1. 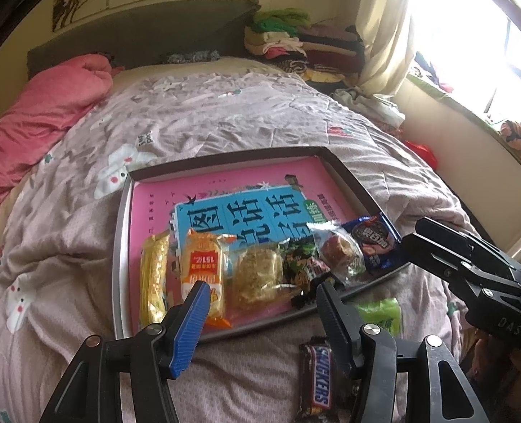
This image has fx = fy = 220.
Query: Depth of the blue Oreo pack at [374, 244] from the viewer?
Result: That's 21.2 cm.
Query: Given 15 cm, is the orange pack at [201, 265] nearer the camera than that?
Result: No.
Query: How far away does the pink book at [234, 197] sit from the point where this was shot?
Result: I'd estimate 28.3 cm.
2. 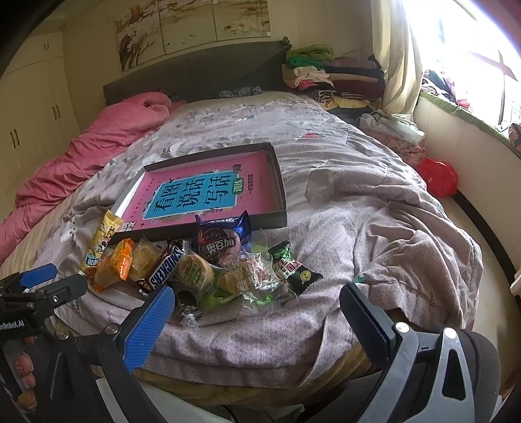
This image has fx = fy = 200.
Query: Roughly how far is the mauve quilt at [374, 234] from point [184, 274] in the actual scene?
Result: About 24.7 cm apart.
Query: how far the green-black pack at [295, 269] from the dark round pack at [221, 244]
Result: Roughly 8.1 cm in a straight line.
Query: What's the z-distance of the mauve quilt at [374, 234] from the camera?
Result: Looks like 24.6 cm.
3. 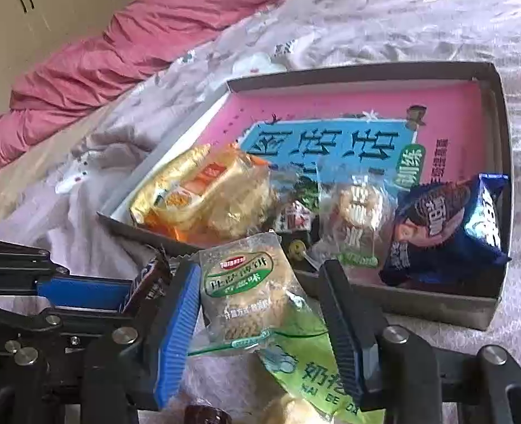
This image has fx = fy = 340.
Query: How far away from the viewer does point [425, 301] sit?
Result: Point [425, 301] sits about 13.4 cm away.
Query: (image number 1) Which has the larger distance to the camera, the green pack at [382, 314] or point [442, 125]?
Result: Point [442, 125], I'd say.
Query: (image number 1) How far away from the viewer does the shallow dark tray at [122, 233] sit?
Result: Maybe 21.2 cm.
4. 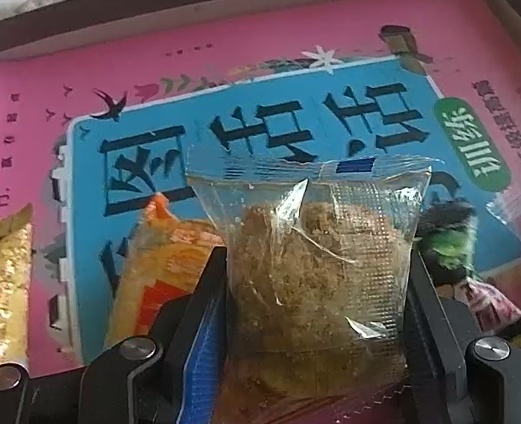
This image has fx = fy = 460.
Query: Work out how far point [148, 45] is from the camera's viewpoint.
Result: About 21.7 cm.
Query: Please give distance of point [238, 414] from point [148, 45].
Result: Around 17.9 cm.
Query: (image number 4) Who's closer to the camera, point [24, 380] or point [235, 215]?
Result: Point [24, 380] is nearer the lens.
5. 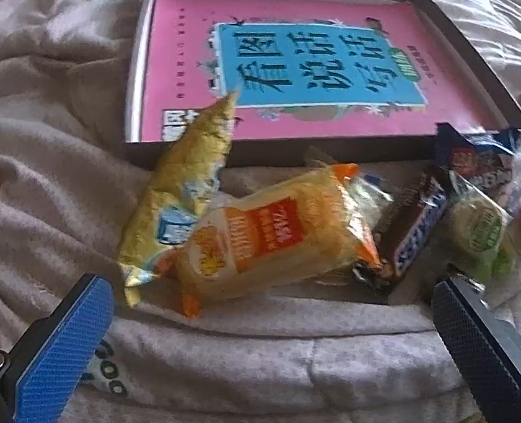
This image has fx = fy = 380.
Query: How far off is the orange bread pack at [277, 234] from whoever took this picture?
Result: Roughly 17.3 cm from the viewpoint.
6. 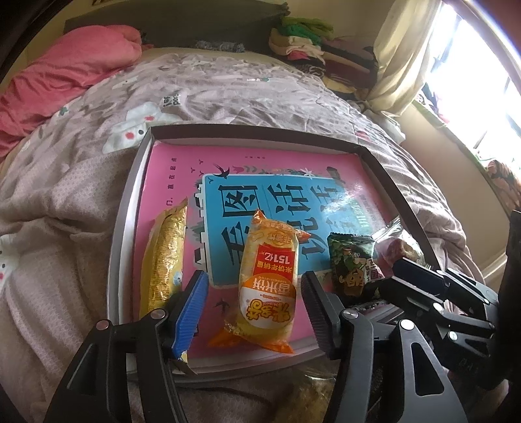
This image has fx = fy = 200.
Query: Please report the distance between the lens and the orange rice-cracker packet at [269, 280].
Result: Looks like 12.1 cm.
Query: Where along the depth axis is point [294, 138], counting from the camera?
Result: Its depth is about 24.1 cm.
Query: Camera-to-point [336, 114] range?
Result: Somewhere near 45.3 cm.
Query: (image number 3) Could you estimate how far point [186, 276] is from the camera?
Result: 11.0 cm, roughly.
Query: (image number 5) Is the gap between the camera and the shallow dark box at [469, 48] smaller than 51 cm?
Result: Yes.
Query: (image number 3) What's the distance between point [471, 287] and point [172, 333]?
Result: Roughly 12.3 cm.
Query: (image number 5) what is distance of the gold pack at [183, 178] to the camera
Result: 17.2 cm or so.
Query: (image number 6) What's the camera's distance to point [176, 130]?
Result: Somewhere near 19.4 cm.
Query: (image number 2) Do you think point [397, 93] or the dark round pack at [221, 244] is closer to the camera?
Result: The dark round pack at [221, 244] is closest.
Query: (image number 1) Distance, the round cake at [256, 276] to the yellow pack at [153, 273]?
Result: 9.2 cm or so.
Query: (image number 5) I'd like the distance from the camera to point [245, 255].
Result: I'd estimate 17.2 cm.
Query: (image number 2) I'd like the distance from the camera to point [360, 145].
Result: Close to 41.7 cm.
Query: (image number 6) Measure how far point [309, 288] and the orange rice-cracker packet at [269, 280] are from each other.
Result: I'd say 2.9 cm.
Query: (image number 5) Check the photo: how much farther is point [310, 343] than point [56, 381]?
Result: That's about 10.2 cm.
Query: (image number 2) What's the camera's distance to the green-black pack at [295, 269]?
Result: About 19.1 cm from the camera.
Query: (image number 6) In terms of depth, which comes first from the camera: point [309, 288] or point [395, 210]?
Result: That would be point [309, 288].
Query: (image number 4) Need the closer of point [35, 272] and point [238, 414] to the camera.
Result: Point [238, 414] is in front.
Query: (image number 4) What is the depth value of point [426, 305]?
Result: Point [426, 305] sits about 9.2 cm away.
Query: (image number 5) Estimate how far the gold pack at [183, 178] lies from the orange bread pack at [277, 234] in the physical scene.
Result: roughly 4.9 cm
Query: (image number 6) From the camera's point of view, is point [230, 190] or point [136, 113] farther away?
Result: I think point [136, 113].
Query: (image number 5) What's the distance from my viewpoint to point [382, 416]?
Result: Looks like 17.3 cm.
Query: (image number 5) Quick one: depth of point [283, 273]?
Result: Looks like 17.2 cm.
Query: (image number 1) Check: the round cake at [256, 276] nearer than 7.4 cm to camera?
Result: No.
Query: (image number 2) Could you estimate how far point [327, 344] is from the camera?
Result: 15.1 cm from the camera.
